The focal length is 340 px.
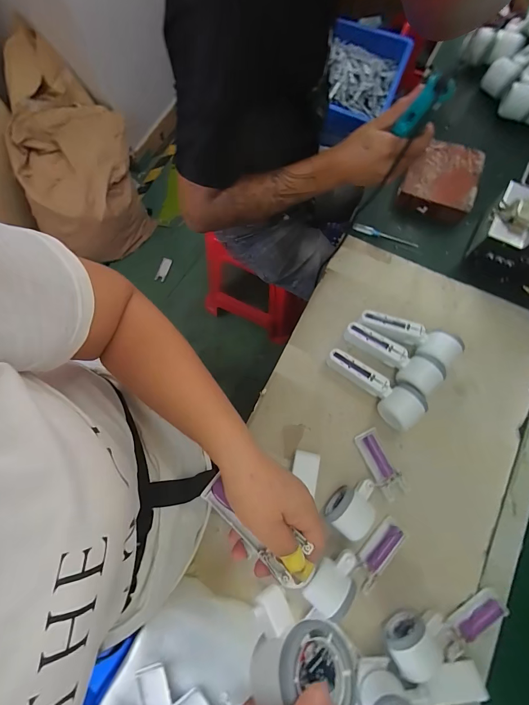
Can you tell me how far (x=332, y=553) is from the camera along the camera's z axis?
1.595 feet

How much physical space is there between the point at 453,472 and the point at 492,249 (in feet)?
1.243

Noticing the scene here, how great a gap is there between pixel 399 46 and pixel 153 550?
153.7cm

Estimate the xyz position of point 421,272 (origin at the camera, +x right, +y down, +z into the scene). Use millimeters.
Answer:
(291, -147, 623)

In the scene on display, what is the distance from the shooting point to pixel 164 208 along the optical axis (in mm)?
1473

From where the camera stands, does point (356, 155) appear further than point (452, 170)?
No

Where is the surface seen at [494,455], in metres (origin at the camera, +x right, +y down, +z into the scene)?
(0.355, 0.158, 0.519)

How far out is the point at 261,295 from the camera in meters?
1.268

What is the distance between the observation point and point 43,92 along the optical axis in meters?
1.177

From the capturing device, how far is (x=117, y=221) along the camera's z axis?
1226 mm

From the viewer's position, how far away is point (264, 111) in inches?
20.47

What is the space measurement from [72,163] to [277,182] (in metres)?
0.989

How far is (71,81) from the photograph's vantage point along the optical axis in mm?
1175

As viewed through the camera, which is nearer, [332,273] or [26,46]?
[332,273]

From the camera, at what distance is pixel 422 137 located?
0.455m

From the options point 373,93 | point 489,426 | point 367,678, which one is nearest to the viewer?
point 367,678

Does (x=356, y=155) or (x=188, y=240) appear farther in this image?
(x=188, y=240)

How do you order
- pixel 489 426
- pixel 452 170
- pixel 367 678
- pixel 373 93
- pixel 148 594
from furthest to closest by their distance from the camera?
pixel 373 93 → pixel 452 170 → pixel 489 426 → pixel 367 678 → pixel 148 594

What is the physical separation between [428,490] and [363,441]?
122mm

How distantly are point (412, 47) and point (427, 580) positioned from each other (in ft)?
4.887

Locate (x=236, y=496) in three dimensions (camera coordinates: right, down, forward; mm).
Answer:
(-22, 115, 270)

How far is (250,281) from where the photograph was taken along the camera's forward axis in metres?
1.245

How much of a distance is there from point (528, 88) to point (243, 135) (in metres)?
0.601
